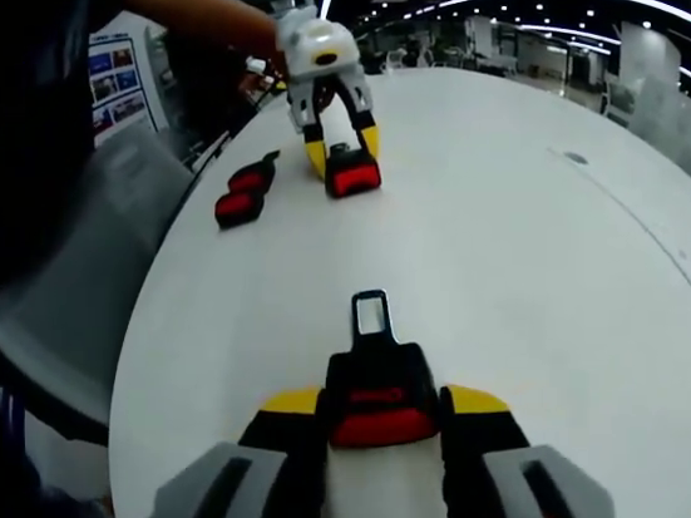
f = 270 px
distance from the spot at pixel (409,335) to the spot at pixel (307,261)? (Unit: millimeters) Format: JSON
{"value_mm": 100}

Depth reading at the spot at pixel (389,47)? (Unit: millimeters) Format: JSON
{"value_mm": 4530}

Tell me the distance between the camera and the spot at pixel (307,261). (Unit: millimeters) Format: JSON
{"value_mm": 207}

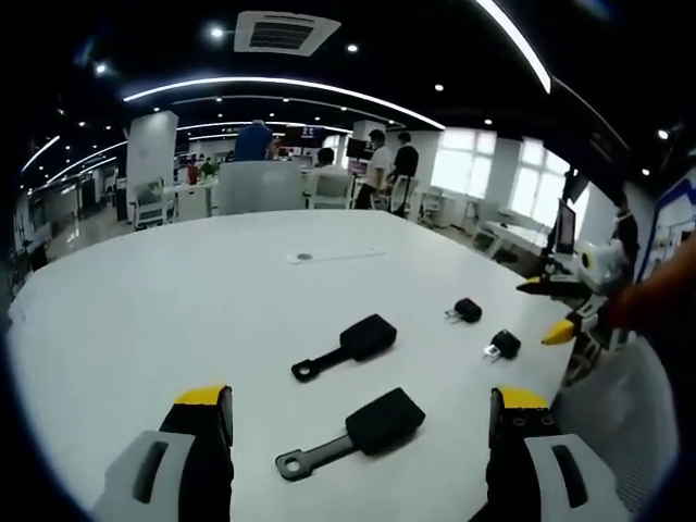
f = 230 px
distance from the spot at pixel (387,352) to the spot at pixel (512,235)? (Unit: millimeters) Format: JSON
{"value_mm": 1899}

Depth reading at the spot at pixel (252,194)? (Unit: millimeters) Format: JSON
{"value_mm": 1014}

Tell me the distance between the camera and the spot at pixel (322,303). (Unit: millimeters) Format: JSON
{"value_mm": 406}

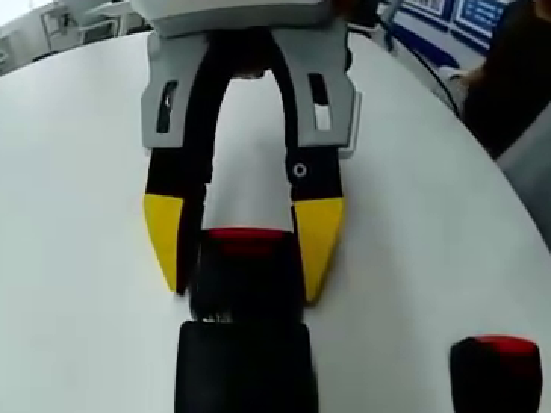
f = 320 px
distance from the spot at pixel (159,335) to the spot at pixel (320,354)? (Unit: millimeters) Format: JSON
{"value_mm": 78}

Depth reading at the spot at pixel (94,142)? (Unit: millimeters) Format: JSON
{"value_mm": 254}

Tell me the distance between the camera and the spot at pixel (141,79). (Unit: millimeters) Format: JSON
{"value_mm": 357}

